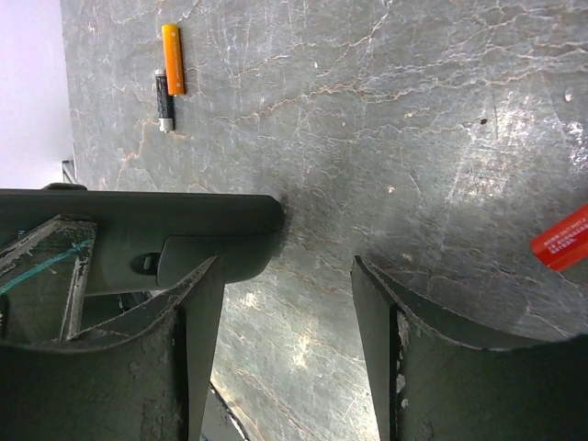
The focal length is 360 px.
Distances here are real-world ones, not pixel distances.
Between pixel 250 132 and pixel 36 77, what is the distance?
48.9 centimetres

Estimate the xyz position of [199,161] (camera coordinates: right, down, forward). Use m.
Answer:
(-0.062, -0.040, 0.241)

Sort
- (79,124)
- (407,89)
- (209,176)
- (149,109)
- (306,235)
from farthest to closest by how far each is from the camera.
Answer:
1. (79,124)
2. (149,109)
3. (209,176)
4. (306,235)
5. (407,89)

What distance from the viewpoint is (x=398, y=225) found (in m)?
0.135

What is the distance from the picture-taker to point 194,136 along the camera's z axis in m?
0.242

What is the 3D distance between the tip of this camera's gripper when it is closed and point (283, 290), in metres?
0.052

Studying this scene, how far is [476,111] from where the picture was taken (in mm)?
108

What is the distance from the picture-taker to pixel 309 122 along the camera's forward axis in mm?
161

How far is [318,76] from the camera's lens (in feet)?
0.499

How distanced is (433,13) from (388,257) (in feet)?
0.280

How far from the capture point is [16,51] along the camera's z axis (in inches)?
18.88

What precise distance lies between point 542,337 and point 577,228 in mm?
37

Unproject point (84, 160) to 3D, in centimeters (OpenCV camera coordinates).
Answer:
(-28.1, -8.2, 48.3)

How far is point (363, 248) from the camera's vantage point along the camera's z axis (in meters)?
0.150

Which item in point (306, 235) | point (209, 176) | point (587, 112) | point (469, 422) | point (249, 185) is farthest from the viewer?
point (209, 176)

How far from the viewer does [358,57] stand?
135mm

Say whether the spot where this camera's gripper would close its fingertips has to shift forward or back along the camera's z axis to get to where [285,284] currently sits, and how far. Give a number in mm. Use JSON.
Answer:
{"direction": "forward", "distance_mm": 45}

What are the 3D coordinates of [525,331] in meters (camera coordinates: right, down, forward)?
(0.071, 0.034, 0.108)

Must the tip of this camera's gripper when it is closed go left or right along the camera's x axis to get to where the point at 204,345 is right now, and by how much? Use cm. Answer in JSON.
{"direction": "left", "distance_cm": 2.6}

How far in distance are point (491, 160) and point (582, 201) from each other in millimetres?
25

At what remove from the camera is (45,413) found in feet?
0.151

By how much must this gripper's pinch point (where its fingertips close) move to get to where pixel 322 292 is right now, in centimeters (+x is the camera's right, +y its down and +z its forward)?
(1.7, 1.6, 2.4)

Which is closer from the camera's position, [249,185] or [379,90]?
[379,90]

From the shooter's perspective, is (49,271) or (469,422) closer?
(469,422)

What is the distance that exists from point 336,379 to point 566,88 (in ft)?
0.490

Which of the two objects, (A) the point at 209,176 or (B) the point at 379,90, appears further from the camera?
(A) the point at 209,176

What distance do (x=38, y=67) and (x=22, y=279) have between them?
0.522 m
